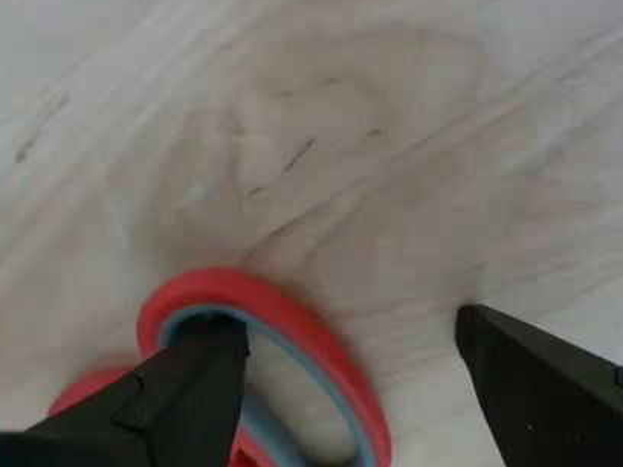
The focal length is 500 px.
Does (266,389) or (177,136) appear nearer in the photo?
(177,136)

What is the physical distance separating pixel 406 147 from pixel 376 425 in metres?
0.056

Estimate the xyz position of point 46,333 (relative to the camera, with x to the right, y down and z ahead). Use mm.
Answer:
(-53, 20, 98)

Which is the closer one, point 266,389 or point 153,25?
point 153,25

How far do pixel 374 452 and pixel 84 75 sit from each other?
9.0cm

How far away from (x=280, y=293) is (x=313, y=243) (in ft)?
0.040

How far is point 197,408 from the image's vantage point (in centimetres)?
7.4

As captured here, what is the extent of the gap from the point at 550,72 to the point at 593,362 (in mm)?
46

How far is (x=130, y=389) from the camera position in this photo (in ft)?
0.224

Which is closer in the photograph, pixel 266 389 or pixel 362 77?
pixel 362 77

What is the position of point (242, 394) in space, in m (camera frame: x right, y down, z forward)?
(-0.014, 0.032, 0.097)

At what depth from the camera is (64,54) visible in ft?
0.255

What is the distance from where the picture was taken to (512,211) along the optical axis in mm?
88

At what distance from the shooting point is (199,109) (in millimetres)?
81

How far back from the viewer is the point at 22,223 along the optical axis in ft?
0.292

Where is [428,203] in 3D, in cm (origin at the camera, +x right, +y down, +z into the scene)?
(2.1, -0.5, 8.7)

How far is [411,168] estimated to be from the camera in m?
0.085

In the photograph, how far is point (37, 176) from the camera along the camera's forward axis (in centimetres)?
8.6

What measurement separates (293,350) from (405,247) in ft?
0.093

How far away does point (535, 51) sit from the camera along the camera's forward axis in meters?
0.077
